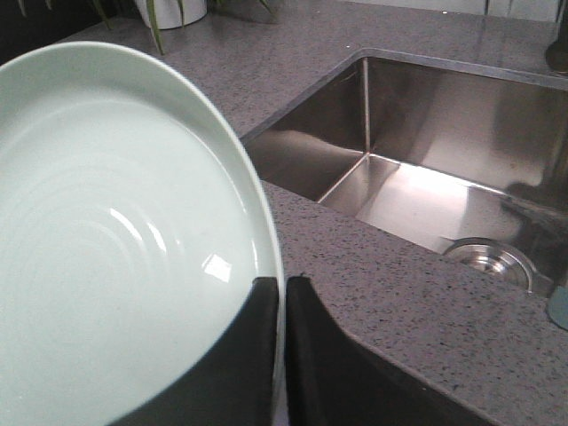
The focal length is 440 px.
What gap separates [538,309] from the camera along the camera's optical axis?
32.0 centimetres

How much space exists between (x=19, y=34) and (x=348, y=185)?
31.43 inches

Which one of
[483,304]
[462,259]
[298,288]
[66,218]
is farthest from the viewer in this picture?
[462,259]

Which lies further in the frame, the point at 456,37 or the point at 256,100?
the point at 456,37

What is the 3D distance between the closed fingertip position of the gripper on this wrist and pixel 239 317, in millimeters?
30

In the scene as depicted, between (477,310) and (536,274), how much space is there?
32.6cm

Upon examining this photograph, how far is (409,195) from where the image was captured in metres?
0.743

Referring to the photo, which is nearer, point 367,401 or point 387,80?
point 367,401

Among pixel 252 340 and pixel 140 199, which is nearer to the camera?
pixel 252 340

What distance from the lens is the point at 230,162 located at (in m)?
0.161

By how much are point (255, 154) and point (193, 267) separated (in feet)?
1.493

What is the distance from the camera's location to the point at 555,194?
2.119 feet

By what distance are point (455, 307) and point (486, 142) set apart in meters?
0.422

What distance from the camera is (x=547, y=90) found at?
0.578m

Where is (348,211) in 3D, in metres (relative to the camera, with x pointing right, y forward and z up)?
(0.112, 0.742, -0.022)

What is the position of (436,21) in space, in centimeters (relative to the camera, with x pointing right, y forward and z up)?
(26.5, 75.8, 30.4)

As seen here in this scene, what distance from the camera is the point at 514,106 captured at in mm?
616

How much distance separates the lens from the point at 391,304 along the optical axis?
343 mm

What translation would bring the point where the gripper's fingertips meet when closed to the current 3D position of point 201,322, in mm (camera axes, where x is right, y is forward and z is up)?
(-28, 31, -13)

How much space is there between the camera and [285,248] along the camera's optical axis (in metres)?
0.405

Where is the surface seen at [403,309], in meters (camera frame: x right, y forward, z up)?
(0.093, 0.338, -0.085)

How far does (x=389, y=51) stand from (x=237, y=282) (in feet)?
2.090

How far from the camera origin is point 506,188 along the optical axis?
0.693 m

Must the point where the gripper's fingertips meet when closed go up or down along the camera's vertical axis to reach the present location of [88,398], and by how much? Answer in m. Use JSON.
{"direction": "down", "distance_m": 0.039}

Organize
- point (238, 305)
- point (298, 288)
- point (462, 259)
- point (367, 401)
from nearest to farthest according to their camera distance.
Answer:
point (367, 401), point (298, 288), point (238, 305), point (462, 259)

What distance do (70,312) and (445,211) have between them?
2.097 ft

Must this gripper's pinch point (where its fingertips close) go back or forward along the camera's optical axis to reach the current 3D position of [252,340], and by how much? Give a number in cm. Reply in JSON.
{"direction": "back", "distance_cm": 3.7}
